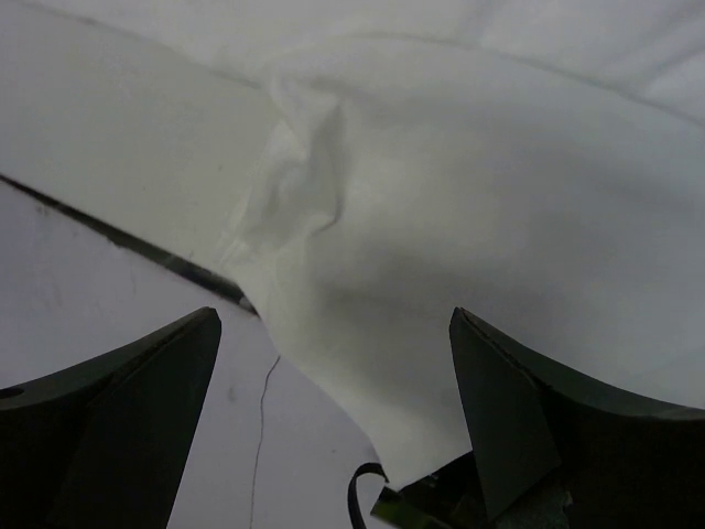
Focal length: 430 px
Looking down the gripper's axis, the fingertips are behind the cloth at pixel (x=496, y=159) by 56 mm.
The left/right displacement of the cloth at pixel (x=496, y=159) relative to the tool tip is 61 mm right.
